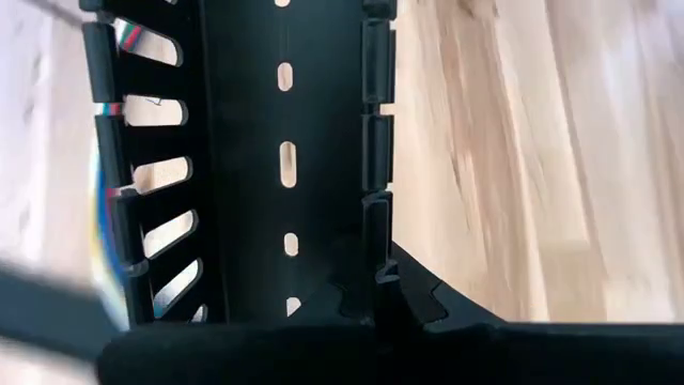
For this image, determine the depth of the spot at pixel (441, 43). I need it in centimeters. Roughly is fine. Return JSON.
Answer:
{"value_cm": 31}
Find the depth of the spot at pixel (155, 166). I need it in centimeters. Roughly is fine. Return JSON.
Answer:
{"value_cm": 28}
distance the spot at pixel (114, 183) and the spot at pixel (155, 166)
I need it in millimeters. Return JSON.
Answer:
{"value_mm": 213}
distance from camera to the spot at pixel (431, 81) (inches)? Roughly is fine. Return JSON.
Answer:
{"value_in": 12}
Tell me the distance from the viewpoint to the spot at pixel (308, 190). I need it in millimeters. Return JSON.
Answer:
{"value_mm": 130}
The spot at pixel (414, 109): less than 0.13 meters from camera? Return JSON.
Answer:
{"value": false}
